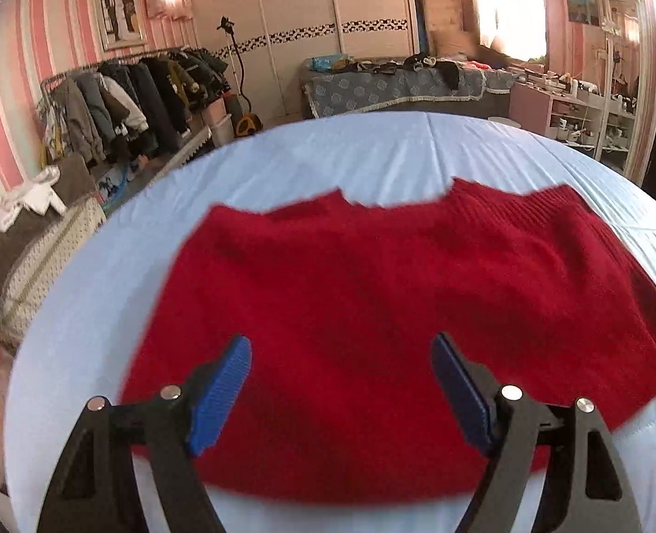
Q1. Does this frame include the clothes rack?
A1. Yes.

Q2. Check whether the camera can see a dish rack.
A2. No.

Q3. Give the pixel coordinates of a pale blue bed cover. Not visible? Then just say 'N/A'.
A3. (x=338, y=162)

